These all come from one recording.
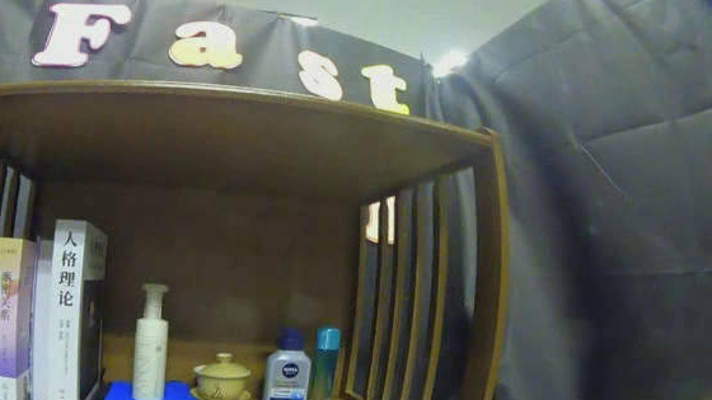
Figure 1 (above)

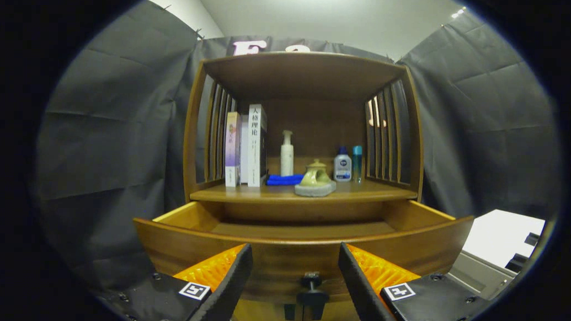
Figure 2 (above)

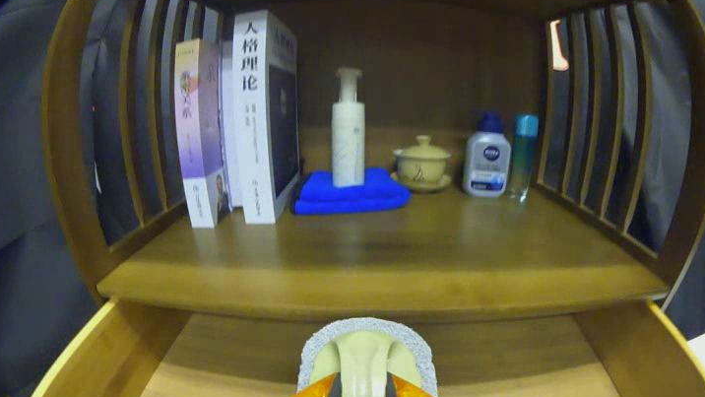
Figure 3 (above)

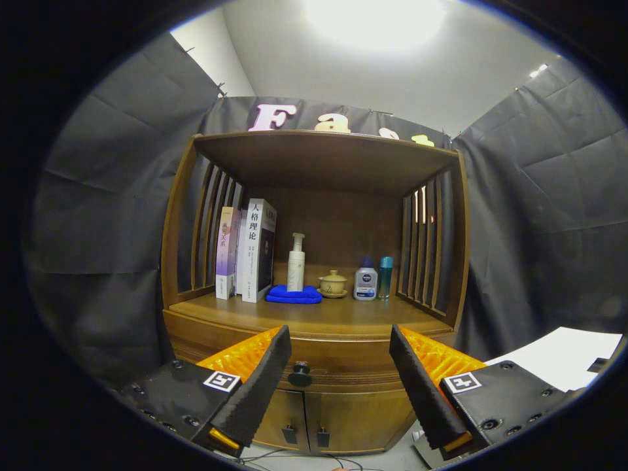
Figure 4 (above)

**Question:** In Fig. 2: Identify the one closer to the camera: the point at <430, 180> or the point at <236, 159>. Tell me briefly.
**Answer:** The point at <236, 159>.

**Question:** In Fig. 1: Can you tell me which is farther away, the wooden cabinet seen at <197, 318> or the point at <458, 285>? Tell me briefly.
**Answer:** The point at <458, 285>, by depth.

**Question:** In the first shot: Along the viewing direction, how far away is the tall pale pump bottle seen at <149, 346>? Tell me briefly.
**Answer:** Looks like 17.0 in.

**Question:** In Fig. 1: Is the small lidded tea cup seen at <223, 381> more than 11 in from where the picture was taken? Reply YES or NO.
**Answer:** YES

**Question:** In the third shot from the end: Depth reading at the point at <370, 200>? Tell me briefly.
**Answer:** Maybe 13.0 in.

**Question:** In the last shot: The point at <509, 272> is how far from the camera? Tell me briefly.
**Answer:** Maybe 24.6 in.

